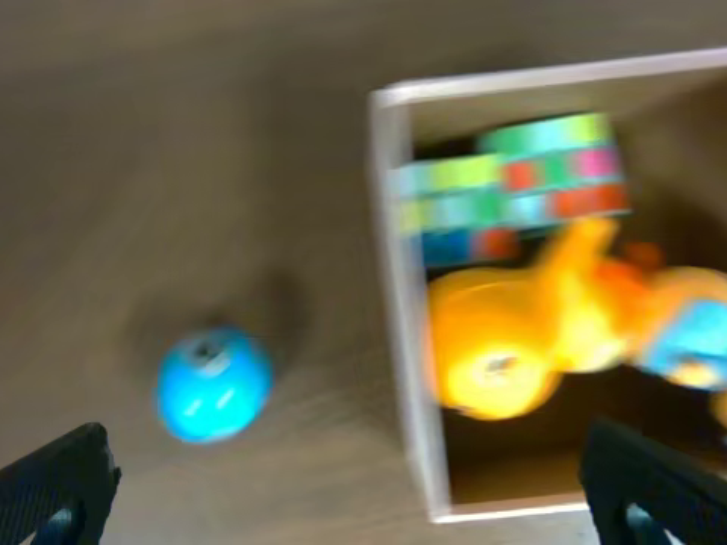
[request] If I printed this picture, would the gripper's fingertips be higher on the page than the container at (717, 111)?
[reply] no
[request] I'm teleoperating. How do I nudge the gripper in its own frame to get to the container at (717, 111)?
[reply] 19.2 cm right, then 3.6 cm up, then 19.8 cm forward
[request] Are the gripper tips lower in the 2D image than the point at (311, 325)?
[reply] yes
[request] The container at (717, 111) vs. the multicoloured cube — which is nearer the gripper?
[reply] multicoloured cube
